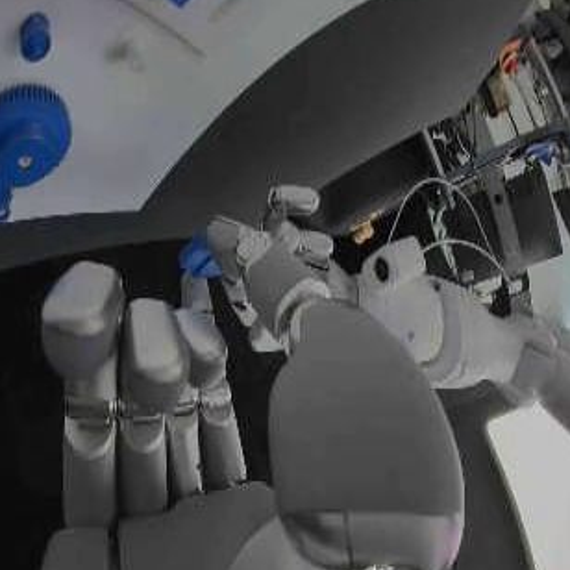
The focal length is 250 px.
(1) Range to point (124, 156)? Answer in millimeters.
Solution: approximately 185 millimeters
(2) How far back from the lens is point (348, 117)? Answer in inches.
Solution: approximately 14.0 inches
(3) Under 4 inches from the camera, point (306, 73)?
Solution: no
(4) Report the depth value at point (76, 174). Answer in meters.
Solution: approximately 0.158 meters
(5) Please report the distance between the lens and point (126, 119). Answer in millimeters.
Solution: approximately 153 millimeters
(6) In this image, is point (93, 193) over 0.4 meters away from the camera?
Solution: no
